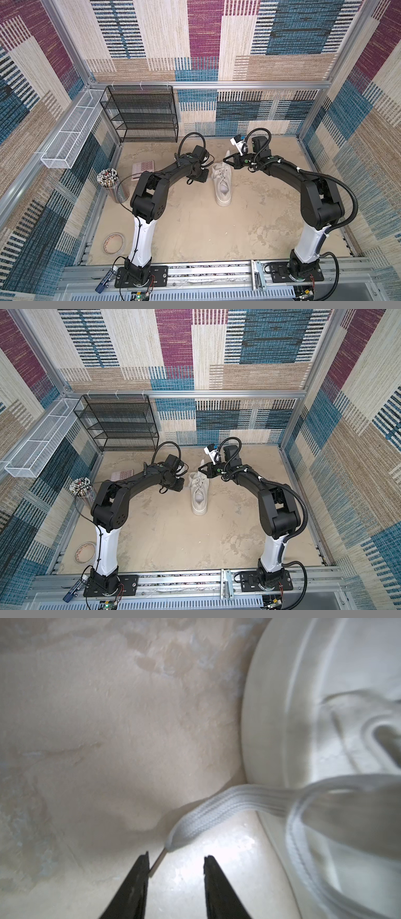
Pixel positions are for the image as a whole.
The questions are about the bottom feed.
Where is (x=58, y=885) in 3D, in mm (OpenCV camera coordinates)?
(-90, 69, 100)

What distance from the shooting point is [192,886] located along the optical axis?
0.396ft

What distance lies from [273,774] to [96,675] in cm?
11.1

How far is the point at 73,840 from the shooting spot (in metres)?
0.100

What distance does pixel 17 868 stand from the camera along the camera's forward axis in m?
0.093

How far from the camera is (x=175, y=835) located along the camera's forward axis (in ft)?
0.375

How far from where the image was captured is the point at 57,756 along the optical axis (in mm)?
93

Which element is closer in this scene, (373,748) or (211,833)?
(373,748)

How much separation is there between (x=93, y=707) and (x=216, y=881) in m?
0.105

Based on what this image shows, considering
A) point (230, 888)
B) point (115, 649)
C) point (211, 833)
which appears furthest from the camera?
point (211, 833)

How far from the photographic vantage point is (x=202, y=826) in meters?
0.117

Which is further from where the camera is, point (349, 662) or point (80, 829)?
point (80, 829)

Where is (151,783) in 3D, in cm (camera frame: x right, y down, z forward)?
(-3.1, 0.8, 10.7)

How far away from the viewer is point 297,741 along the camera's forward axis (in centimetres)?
8.3

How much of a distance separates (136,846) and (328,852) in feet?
0.332

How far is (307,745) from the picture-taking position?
81 millimetres

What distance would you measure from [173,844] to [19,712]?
117 mm
